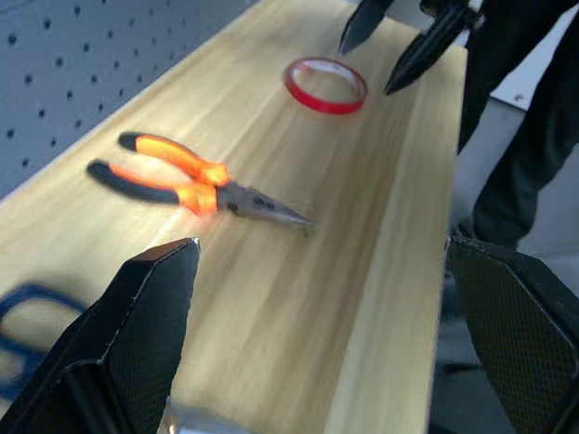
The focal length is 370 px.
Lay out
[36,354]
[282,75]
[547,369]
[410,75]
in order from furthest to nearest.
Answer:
1. [282,75]
2. [410,75]
3. [36,354]
4. [547,369]

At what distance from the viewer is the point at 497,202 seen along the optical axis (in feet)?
3.216

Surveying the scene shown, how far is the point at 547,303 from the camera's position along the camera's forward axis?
6.5 cm

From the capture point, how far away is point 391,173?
1.041 feet

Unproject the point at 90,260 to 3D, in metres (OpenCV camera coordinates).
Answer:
(-0.118, 0.026, 0.217)

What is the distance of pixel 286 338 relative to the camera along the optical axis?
213 mm

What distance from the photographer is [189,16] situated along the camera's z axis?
1.140 ft

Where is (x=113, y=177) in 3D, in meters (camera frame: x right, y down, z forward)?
(-0.118, -0.027, 0.245)

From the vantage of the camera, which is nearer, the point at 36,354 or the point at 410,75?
the point at 36,354

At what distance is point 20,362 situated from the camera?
176 millimetres

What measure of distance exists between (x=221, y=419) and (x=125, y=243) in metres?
0.118

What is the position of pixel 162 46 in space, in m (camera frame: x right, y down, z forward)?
(-0.113, -0.152, 0.323)

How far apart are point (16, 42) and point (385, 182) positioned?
263 millimetres

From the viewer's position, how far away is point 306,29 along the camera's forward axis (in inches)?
17.64

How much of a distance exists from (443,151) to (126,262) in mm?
339

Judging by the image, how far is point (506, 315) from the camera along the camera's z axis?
0.075 metres

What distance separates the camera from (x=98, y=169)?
0.248 meters

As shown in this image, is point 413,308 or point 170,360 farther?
point 413,308

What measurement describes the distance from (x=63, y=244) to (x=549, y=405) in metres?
0.240

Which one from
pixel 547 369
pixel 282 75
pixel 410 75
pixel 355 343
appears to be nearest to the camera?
pixel 547 369

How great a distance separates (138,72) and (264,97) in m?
0.111

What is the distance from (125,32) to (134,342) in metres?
0.283

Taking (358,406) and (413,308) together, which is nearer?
(358,406)
